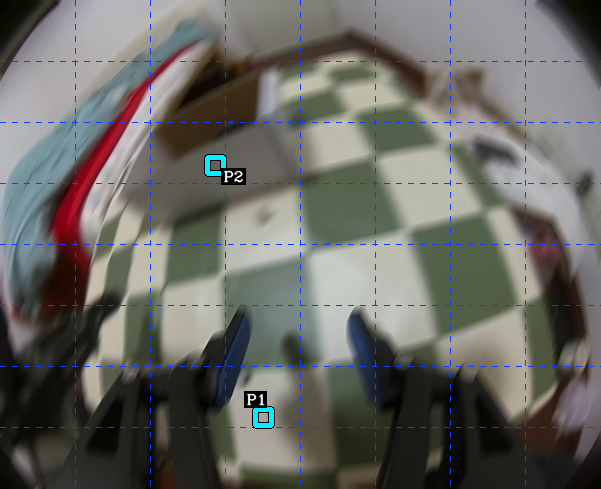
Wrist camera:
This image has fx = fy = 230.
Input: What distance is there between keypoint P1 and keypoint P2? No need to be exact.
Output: 20 centimeters
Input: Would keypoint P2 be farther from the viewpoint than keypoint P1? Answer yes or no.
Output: Yes
